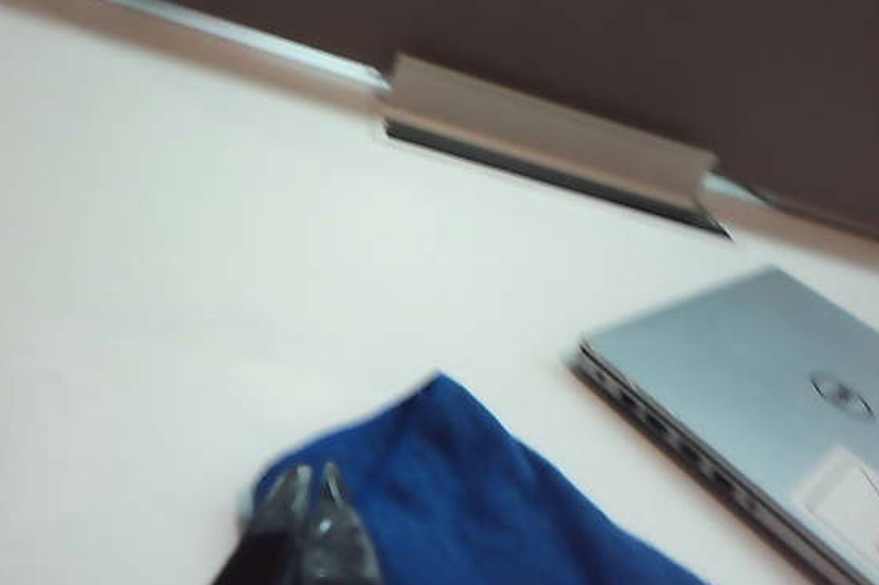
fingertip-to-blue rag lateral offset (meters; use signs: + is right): 0.040
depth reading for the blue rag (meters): 0.309
